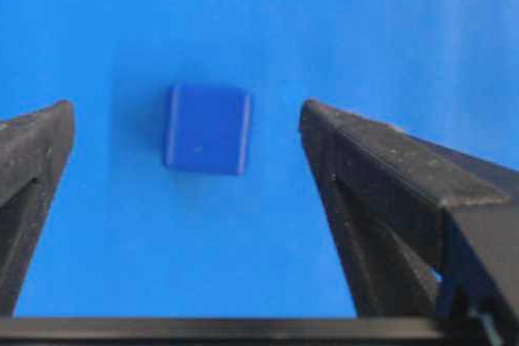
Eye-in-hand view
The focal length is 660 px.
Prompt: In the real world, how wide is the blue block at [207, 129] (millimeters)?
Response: Best guess: 39 mm.

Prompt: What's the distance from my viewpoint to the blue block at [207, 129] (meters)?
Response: I'd say 0.309 m.

